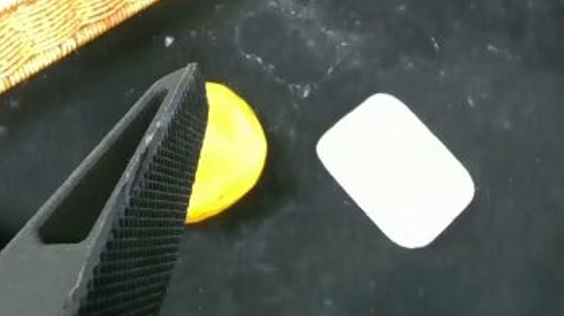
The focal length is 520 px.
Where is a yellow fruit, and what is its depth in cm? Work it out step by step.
Location: (231, 160)
Endpoints: (222, 210), (240, 97)
Size in the image = √((240 - 222)² + (210 - 97)²) = 114 px
Physical size ≈ 5.9 cm
Depth = focal length × physical size / size in the image = 520 × 5.9 / 114 = 26.9 cm
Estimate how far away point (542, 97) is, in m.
0.368
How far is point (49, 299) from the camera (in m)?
0.068
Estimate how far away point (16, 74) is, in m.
0.291
